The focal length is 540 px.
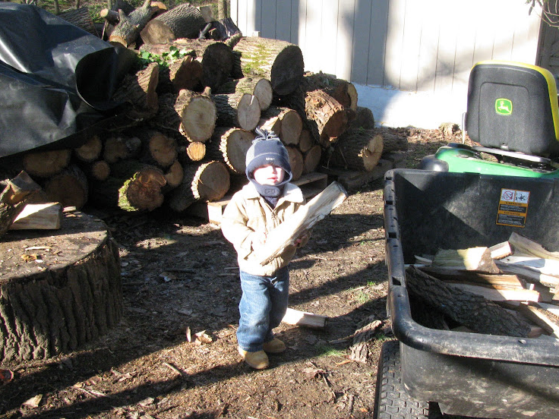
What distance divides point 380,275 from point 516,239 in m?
1.25

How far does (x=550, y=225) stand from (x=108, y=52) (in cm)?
364

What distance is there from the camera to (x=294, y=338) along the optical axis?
330cm

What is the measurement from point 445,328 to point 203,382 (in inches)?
52.3

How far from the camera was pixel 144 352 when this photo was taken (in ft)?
10.1

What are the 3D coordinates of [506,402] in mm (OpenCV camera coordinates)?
(733, 625, 1739)

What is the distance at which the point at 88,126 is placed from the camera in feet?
13.7

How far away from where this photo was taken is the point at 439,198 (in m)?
3.22

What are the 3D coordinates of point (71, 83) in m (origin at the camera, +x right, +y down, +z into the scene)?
(-1.60, -0.97, 4.12)

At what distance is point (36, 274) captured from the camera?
2.77m

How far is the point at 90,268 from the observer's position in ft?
9.84

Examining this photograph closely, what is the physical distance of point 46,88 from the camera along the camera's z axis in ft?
12.9

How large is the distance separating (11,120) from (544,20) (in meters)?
6.91

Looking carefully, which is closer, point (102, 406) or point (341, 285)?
point (102, 406)

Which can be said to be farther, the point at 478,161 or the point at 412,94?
the point at 412,94

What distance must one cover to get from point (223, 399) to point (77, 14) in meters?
4.80

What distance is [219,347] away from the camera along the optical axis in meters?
3.17

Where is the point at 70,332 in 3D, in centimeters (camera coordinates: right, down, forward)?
(-117, 69, 300)

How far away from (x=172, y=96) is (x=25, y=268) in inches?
98.2

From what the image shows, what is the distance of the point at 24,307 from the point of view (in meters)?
2.78

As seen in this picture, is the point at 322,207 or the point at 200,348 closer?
the point at 322,207

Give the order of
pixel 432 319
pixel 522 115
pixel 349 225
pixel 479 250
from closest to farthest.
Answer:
pixel 432 319
pixel 479 250
pixel 522 115
pixel 349 225

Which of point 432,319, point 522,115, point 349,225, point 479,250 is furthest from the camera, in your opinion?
point 349,225
